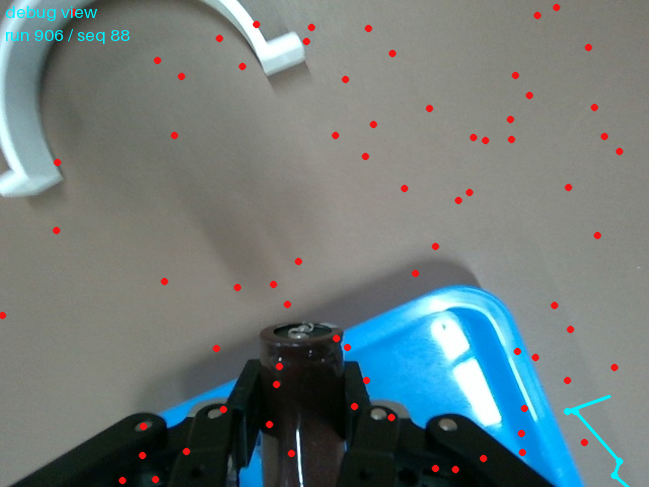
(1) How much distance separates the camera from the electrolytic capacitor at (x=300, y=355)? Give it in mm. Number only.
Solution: 126
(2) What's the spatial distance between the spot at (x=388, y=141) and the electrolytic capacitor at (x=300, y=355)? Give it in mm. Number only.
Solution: 166
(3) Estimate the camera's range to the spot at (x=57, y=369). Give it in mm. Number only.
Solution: 279
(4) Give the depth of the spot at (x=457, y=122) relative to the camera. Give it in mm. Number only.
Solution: 246
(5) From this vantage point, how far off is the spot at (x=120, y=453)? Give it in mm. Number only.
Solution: 99
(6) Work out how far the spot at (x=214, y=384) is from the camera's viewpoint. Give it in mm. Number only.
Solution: 279
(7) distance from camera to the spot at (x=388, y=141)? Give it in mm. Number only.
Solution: 248
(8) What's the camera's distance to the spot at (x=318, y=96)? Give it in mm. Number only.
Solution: 244
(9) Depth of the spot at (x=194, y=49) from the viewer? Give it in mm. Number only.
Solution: 239
